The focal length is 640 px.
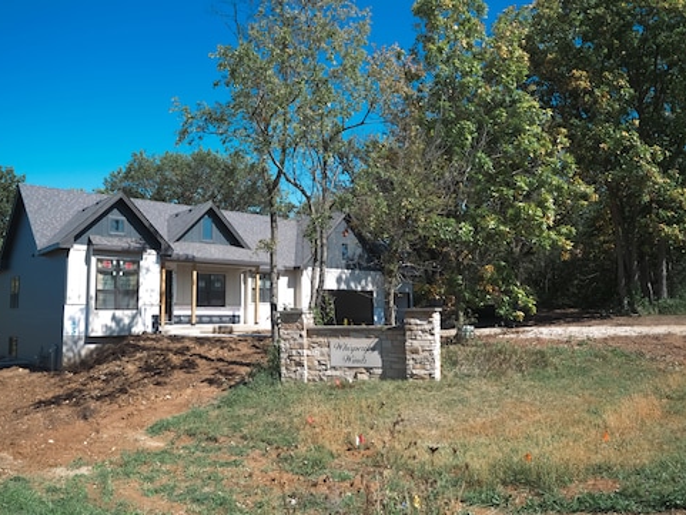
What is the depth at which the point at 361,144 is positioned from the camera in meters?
17.8

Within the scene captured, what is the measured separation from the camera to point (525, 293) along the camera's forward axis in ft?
53.8

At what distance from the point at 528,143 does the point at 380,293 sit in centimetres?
1650

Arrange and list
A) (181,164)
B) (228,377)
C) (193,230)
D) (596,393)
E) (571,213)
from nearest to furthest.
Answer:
(596,393)
(228,377)
(571,213)
(193,230)
(181,164)

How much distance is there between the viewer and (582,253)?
33267mm

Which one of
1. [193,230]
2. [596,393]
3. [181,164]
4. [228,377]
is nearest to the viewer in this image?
[596,393]

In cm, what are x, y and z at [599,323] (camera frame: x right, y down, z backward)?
(931, 238, -2343)

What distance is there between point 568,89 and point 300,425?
18.8 m

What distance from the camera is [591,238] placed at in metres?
31.5

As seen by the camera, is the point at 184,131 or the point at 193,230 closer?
the point at 184,131

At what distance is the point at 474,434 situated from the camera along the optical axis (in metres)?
9.11

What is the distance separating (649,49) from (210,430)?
2204 centimetres

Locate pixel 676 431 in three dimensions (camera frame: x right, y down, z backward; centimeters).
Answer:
(429, 224, -832)

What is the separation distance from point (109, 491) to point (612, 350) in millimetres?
12544

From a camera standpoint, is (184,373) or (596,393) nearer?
(596,393)

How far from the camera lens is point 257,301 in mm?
26880

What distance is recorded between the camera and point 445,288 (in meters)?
16.7

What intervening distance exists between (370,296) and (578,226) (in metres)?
10.8

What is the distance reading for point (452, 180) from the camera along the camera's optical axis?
54.5 feet

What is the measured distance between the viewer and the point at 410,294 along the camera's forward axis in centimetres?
3200

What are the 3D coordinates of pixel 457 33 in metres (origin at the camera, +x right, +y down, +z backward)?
(2.95, -5.80, -16.57)

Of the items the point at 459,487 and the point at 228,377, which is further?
the point at 228,377

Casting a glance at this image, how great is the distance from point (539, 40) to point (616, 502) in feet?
72.5
